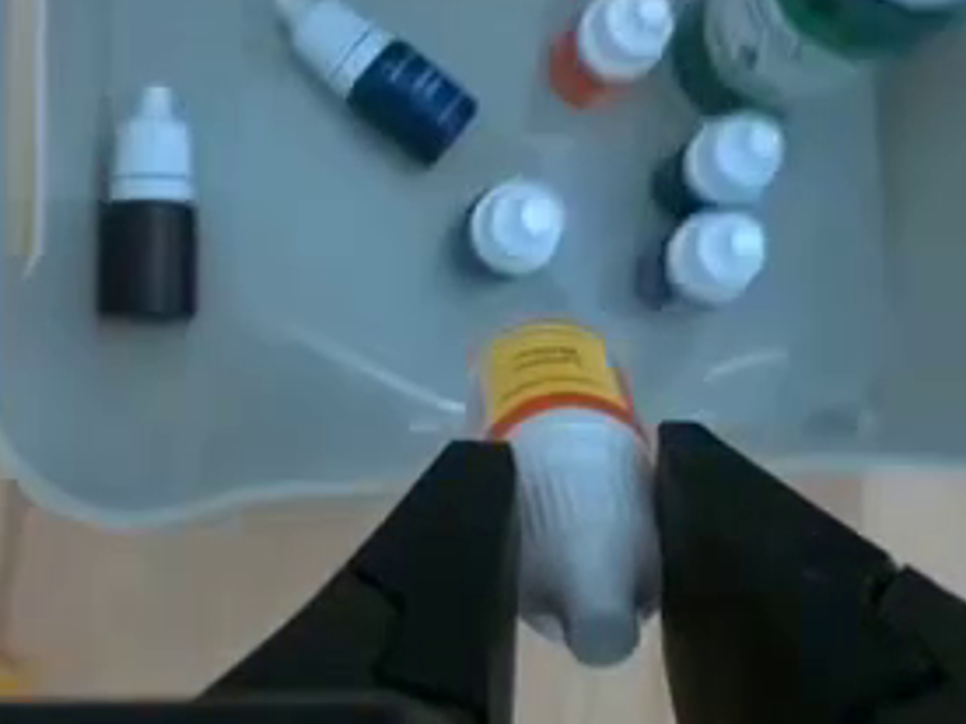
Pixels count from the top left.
Let's figure out how wide the small dark food coloring bottle located at 152,239 is.
0.7 in
real length of the small dark food coloring bottle located at 152,239?
A. 1.9 in
B. 4.0 in
C. 0.9 in
D. 8.6 in
A
Tell me how far into the scene the small dark food coloring bottle located at 152,239 sits, measured from the camera.
A. 8.9 in
B. 12.9 in
A
